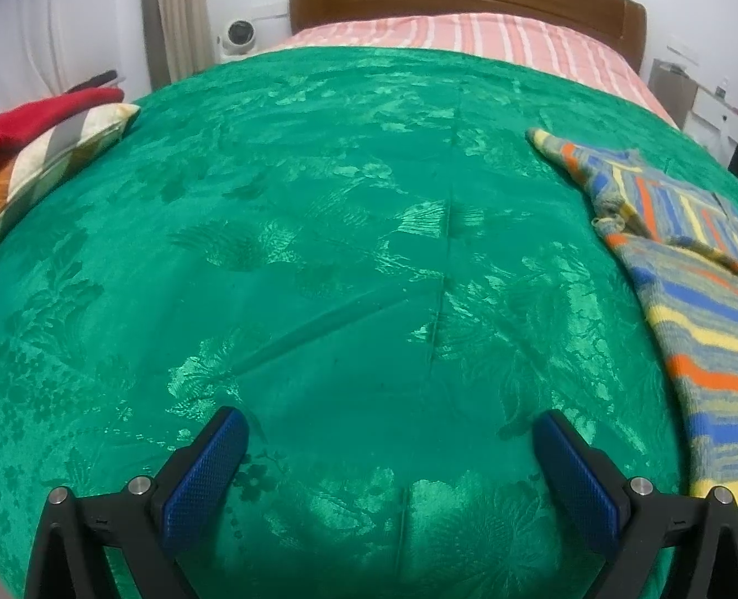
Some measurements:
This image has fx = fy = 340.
What's the spatial distance between point (675, 274) and point (219, 471)? Answer in inches. Round it. Leave out the unit.
9

Distance from camera to point (494, 74) minus distance to point (312, 351): what is it? Answer in inches. Round it. Leave out the unit.
17

i need the depth for point (380, 409)
Answer in inches. Round it. Leave out the unit.
4

